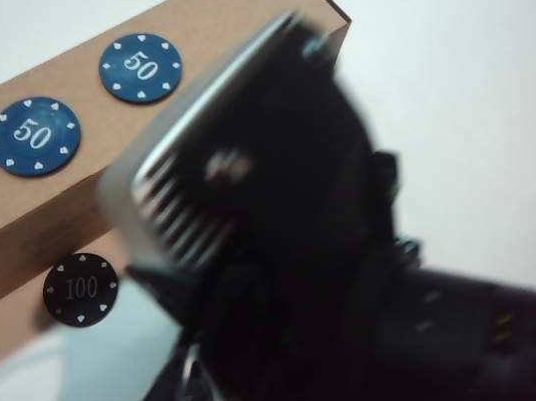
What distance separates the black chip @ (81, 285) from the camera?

24.5 centimetres

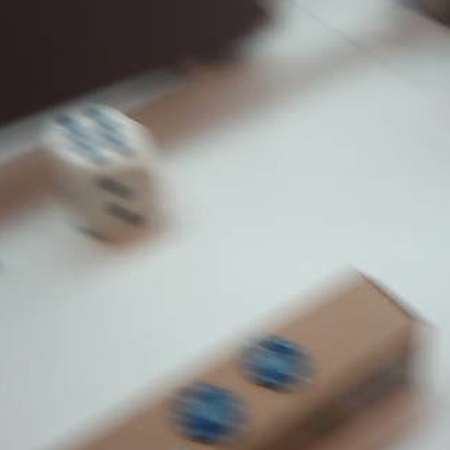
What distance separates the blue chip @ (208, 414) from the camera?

40.3 centimetres

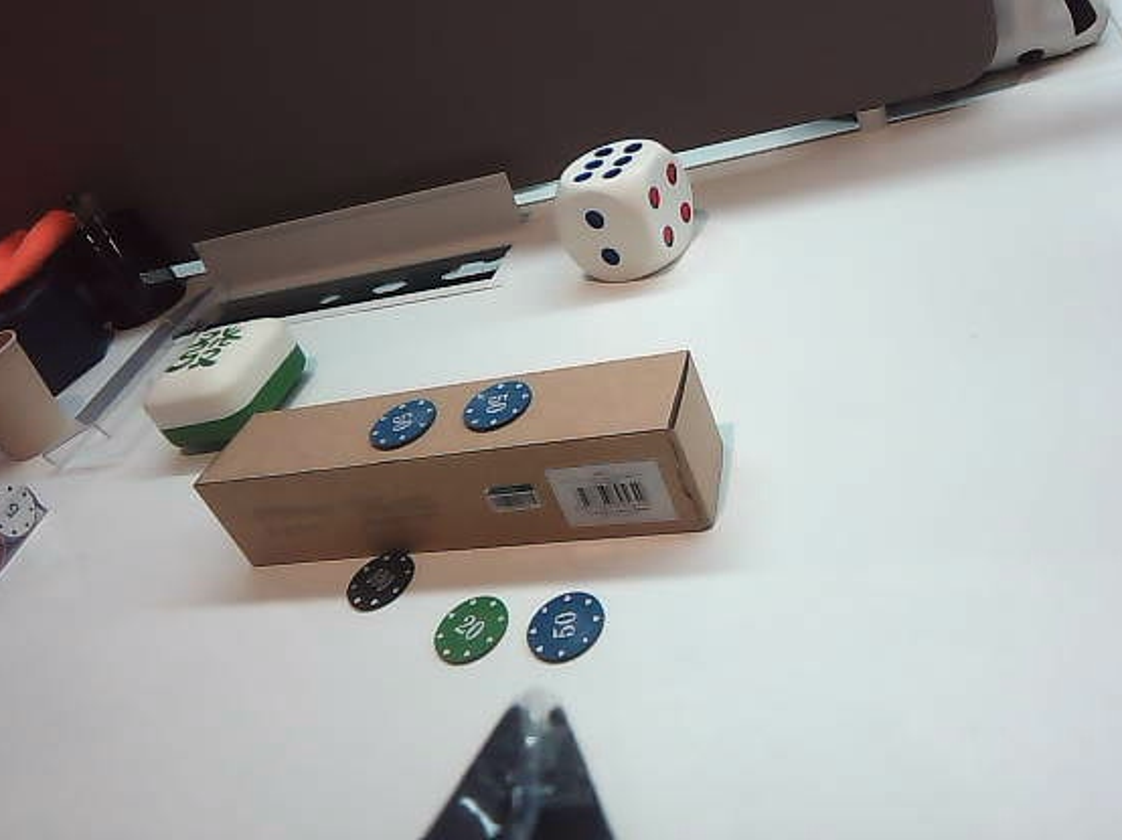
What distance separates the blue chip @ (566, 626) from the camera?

43.9 centimetres

